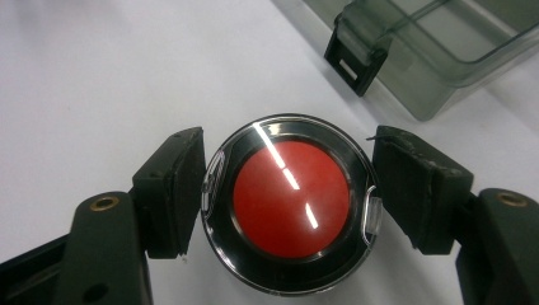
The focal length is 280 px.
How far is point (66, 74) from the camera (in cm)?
17.0
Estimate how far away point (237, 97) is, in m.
0.141
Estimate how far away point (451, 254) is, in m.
0.099
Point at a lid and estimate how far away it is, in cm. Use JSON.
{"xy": [293, 203], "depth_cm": 8.3}
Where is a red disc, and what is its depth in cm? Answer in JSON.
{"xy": [290, 187], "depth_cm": 8.4}
